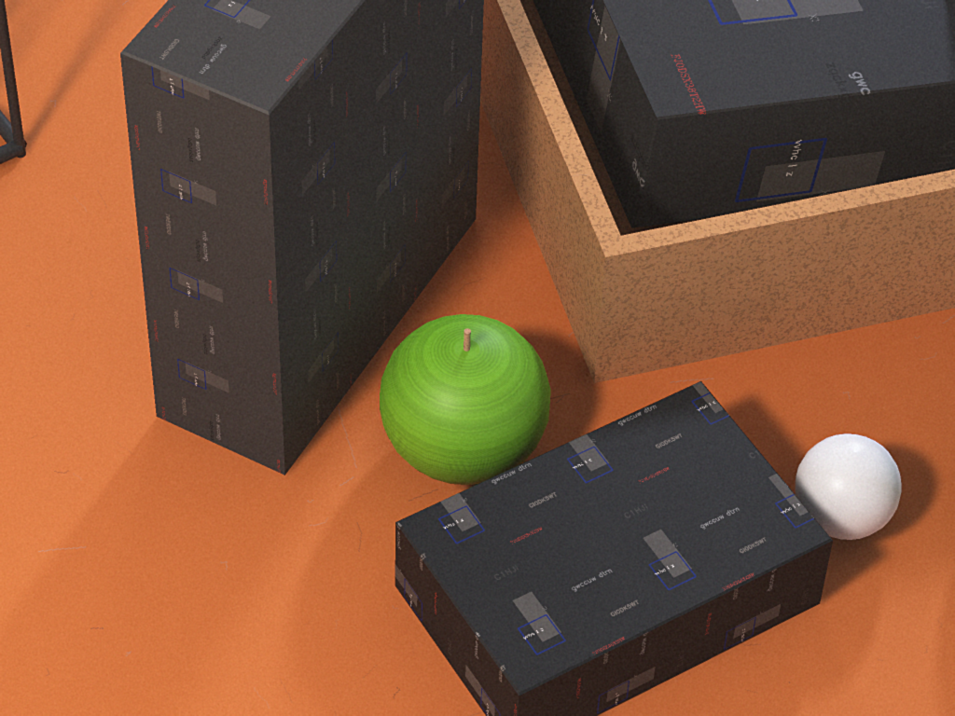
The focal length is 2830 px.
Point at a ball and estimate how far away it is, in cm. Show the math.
Position in the image: (849, 486)
Edges: (817, 444), (884, 525)
Apparent size = √((884 - 817)² + (525 - 444)²) = 105 px
Physical size ≈ 3.9 cm
Distance = focal length · physical size / apparent size = 2830 · 3.9 / 105 = 105.1 cm
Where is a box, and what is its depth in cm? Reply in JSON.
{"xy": [293, 198], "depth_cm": 98.4}
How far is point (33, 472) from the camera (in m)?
1.09
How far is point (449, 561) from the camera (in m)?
1.01
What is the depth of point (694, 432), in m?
1.05
